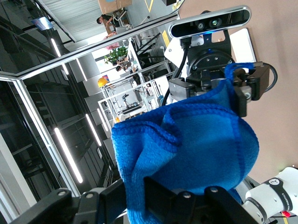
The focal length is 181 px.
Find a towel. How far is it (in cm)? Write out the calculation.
Pixel: (186, 149)
Edges: (121, 178), (244, 120)
Span in the image = √((244 − 121)² + (178 − 120)²) = 136 px
Actual span ≈ 10.0 cm
Distance = focal length × actual span / span in the image = 181 × 10.0 / 136 = 13.3 cm
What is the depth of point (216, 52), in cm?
24.4
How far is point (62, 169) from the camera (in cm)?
127.6
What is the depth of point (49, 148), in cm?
122.0
